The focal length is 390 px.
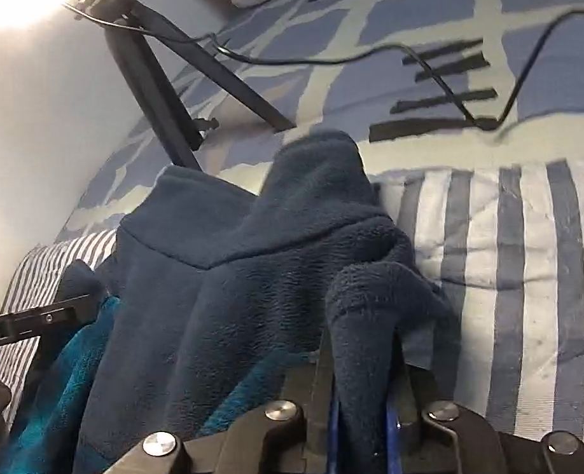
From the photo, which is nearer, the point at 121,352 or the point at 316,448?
the point at 316,448

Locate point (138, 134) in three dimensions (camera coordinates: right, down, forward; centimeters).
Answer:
(-25.1, -16.3, 58.8)

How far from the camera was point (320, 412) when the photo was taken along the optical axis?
0.080 m

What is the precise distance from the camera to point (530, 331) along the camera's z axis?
0.360 ft

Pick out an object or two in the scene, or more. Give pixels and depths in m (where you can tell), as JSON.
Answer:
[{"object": "checked blue bedspread", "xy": [573, 1], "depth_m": 0.219}, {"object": "black cable", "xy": [521, 81]}]

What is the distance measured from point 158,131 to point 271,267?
0.175 meters

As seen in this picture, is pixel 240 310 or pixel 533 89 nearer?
pixel 240 310

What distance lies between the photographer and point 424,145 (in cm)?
21.2

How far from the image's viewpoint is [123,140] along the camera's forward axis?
637 mm

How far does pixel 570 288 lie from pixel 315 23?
0.465 meters

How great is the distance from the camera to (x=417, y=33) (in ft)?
0.994

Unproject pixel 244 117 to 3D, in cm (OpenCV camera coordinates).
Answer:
(-4.7, -11.3, 36.3)

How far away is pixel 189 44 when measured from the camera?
26.5 centimetres

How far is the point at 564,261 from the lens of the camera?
0.115 meters

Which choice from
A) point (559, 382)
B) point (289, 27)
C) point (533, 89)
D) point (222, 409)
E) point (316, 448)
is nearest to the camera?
point (316, 448)

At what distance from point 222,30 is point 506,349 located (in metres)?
0.876

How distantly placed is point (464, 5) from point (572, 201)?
0.275 metres

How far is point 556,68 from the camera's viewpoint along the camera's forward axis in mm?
184
